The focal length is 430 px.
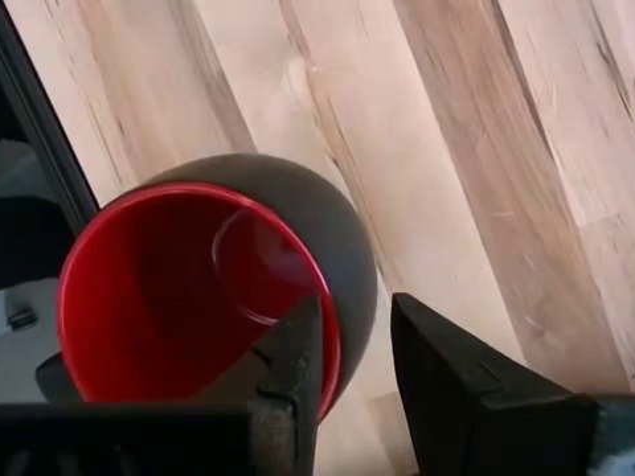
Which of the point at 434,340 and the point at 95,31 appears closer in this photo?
the point at 434,340

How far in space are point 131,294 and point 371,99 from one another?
140 millimetres

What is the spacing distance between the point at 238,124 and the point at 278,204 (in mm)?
120

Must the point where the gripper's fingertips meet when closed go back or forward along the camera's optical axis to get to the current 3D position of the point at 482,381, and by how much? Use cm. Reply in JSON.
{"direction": "back", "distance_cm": 4.5}

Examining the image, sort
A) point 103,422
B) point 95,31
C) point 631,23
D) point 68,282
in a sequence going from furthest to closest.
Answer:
point 95,31
point 631,23
point 68,282
point 103,422

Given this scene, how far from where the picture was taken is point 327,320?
4.31 inches

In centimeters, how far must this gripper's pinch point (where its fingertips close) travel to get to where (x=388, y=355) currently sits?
13.1

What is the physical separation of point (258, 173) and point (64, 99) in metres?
0.17

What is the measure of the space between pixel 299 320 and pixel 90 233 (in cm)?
7.0

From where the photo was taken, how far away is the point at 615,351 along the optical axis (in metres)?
0.21

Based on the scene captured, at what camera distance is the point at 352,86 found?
210 mm

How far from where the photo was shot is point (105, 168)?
0.23 m

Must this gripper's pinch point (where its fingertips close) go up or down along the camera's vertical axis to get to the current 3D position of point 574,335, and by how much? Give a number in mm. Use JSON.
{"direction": "down", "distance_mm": 31}

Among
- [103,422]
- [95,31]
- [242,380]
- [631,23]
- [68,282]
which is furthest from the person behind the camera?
[95,31]

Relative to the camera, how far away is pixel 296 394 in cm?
6.0

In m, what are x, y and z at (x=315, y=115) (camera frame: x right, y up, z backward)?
(-0.001, 0.061, -0.214)

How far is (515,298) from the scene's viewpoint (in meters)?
0.22

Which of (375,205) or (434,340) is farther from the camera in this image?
(375,205)

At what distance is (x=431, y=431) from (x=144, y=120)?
210mm

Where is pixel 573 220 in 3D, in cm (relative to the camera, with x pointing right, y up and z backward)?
(12.4, 0.9, -20.7)

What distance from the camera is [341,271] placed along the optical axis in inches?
4.72

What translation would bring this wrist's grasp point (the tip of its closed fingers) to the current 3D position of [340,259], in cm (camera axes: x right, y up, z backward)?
(-0.4, 1.3, -1.3)

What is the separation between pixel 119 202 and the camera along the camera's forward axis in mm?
117

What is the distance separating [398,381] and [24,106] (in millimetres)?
248

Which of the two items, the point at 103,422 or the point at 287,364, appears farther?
the point at 287,364

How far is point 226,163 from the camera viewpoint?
0.444 feet

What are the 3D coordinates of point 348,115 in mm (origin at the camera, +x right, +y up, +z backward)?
(15, 60, -212)
